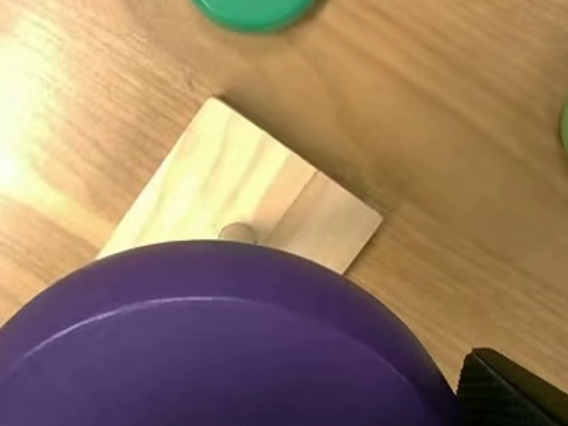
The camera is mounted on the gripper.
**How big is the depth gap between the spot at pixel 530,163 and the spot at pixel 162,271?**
19.0 centimeters

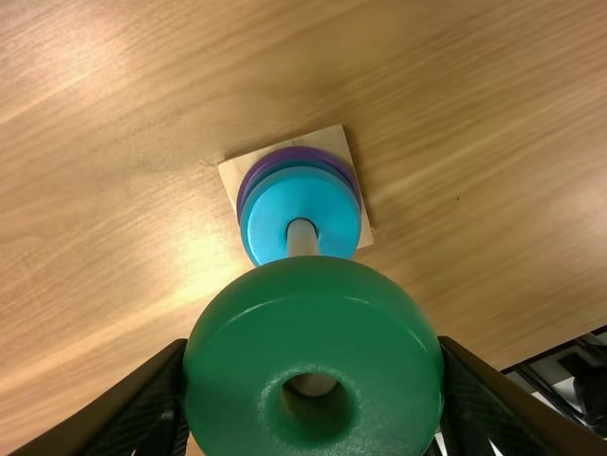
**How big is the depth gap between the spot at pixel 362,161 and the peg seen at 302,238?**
10.2 centimeters

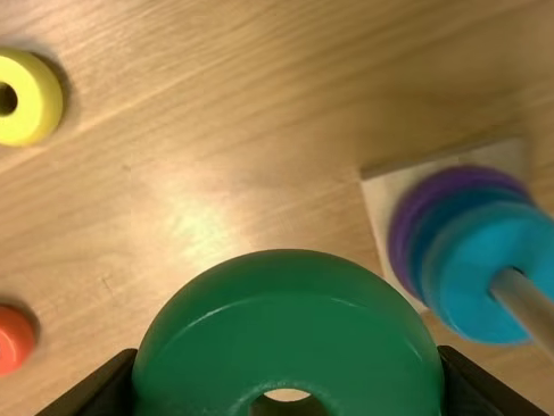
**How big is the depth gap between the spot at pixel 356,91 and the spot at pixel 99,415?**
16.7 centimeters

